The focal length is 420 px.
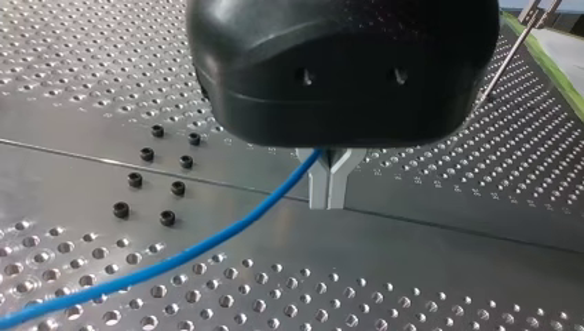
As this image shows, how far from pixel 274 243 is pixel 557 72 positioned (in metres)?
0.663

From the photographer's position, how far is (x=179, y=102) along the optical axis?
38.8cm

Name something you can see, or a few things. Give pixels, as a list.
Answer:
- blue cable (208, 244)

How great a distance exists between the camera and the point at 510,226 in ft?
1.233

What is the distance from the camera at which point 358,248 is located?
12.27 inches

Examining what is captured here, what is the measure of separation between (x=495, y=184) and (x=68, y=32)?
0.458 metres

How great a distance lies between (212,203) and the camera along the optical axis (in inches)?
12.15

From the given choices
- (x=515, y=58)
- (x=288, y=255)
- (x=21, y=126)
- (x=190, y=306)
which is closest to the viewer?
(x=190, y=306)

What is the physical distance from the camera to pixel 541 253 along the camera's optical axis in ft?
1.181

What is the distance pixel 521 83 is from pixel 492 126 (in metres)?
0.180

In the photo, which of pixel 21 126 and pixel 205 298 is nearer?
pixel 205 298

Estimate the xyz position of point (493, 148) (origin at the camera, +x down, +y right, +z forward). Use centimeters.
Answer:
(-3.4, 22.1, 47.1)

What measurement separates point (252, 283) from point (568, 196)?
1.173 feet

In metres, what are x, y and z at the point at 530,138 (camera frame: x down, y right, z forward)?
(-0.048, 0.284, 0.511)

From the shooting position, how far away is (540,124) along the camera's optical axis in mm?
546

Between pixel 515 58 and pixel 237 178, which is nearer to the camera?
pixel 237 178

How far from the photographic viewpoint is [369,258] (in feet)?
1.009

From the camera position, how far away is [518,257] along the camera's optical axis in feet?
1.144
